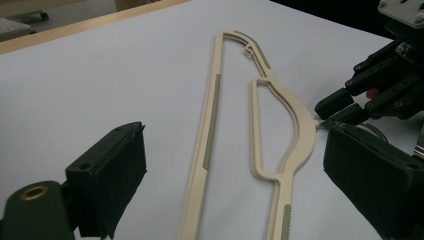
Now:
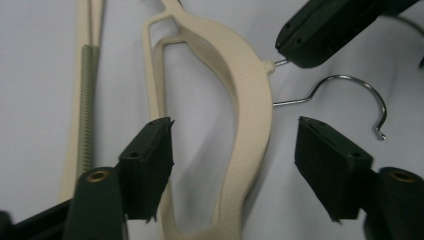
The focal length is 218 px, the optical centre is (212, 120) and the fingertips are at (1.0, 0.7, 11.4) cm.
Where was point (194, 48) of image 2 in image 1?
[280, 97]
